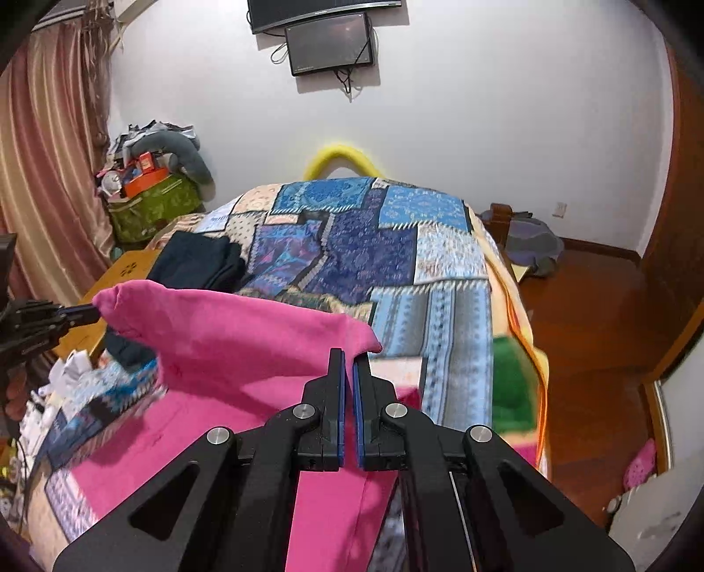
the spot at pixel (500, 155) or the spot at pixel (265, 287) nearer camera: spot at pixel (265, 287)
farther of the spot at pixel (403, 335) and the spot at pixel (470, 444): spot at pixel (403, 335)
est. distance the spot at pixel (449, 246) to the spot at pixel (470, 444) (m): 0.423
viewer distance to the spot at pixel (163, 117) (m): 1.231
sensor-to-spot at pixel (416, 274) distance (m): 0.440
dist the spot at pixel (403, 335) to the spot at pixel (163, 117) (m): 1.975
